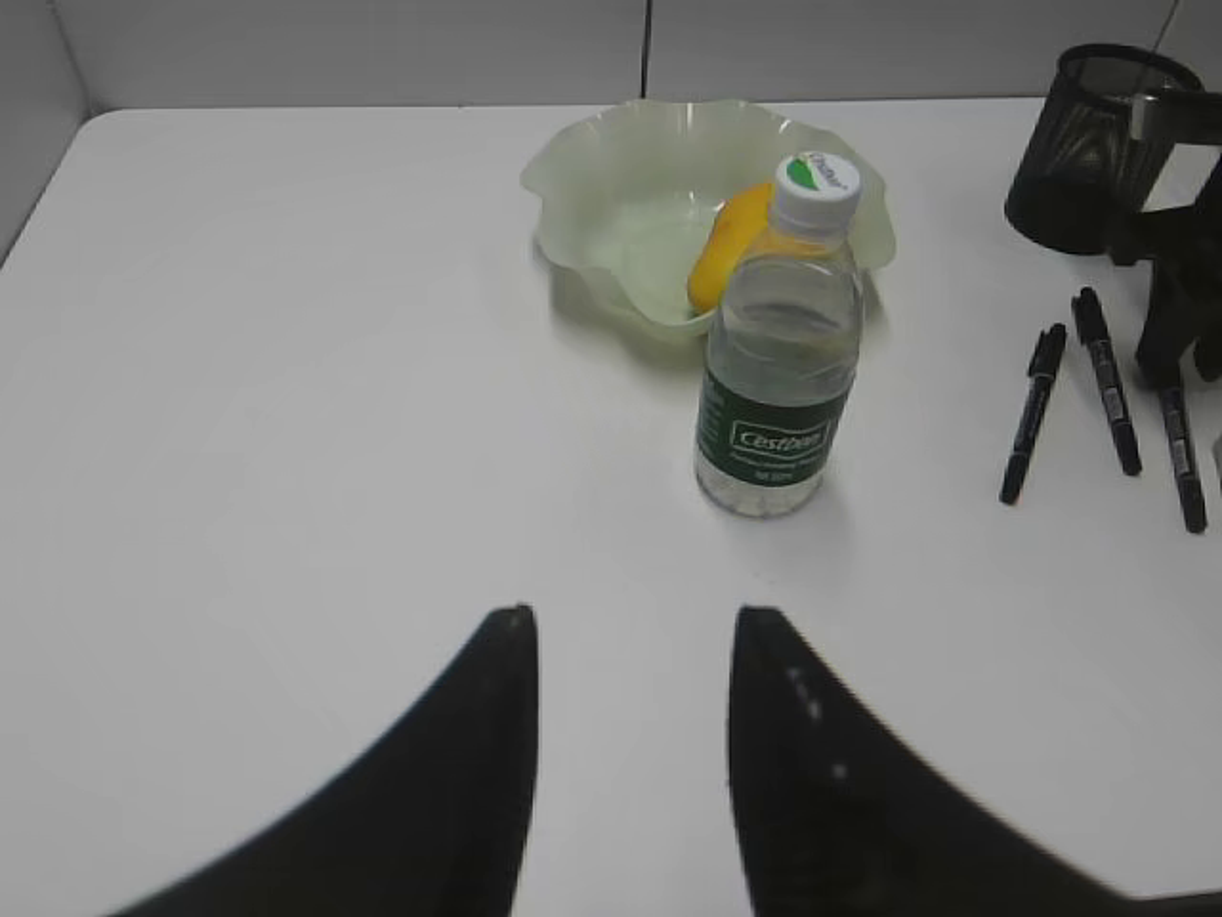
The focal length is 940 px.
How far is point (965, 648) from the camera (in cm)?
39.9
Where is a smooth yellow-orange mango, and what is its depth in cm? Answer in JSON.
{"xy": [739, 220], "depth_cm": 52.5}
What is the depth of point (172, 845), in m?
0.328
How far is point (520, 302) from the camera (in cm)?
54.1
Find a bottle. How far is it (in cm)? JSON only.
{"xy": [787, 323], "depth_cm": 36.2}
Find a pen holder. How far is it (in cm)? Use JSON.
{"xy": [1083, 172], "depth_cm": 56.8}
